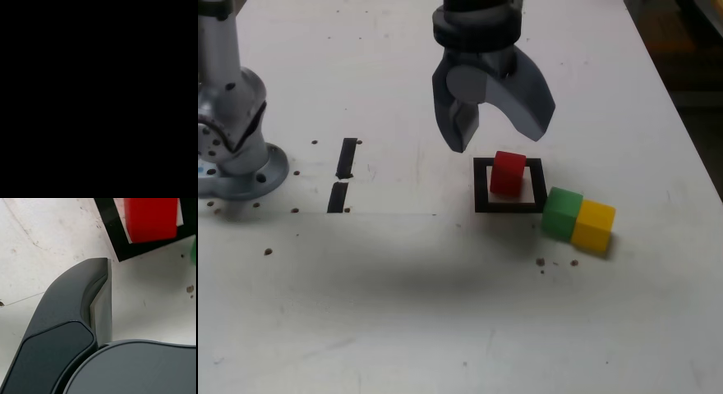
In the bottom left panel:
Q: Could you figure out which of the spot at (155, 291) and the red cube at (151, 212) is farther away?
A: The spot at (155, 291)
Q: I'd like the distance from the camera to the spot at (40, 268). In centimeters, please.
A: Roughly 23.9 centimeters
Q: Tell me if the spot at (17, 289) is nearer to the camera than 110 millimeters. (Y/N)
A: N
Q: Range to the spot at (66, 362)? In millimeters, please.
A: Roughly 65 millimeters
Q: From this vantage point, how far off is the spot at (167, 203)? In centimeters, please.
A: Roughly 16.1 centimeters
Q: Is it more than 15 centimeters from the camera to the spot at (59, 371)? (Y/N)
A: N
